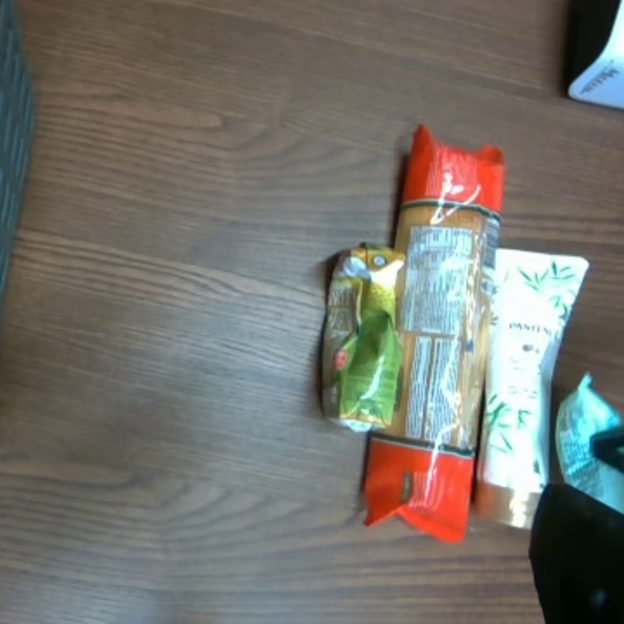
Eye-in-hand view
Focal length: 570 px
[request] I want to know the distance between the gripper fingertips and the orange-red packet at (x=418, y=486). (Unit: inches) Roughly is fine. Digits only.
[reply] 13
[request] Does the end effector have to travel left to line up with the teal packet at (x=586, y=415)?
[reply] No
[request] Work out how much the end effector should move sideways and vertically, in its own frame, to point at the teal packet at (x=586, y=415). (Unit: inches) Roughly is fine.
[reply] right 10, down 7
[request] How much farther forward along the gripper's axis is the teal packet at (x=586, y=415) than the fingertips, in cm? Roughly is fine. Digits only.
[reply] 27
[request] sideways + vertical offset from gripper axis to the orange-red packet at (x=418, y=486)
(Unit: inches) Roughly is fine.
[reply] right 5, down 8
